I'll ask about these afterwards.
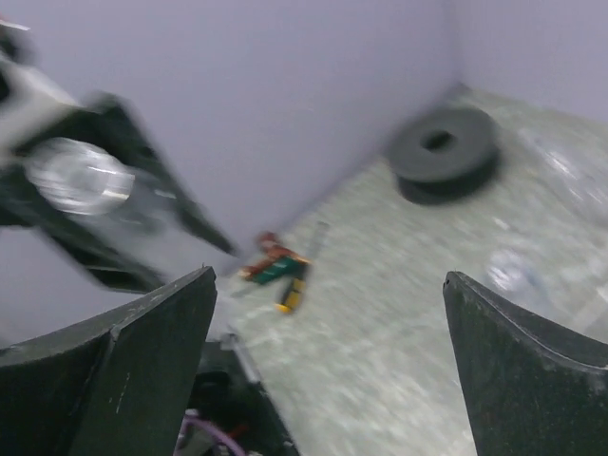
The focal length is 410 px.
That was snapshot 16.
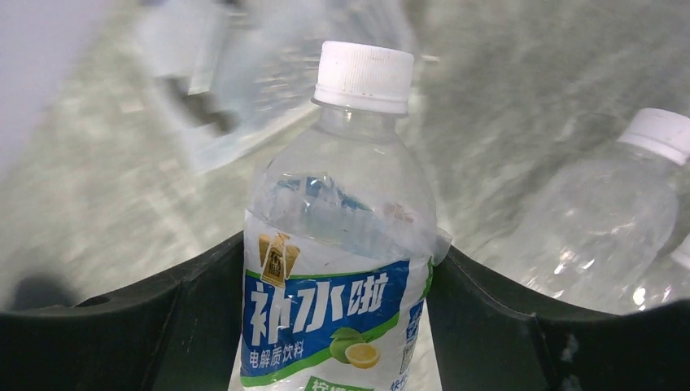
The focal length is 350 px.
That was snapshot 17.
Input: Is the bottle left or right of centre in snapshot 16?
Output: left
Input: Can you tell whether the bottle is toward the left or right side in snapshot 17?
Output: right
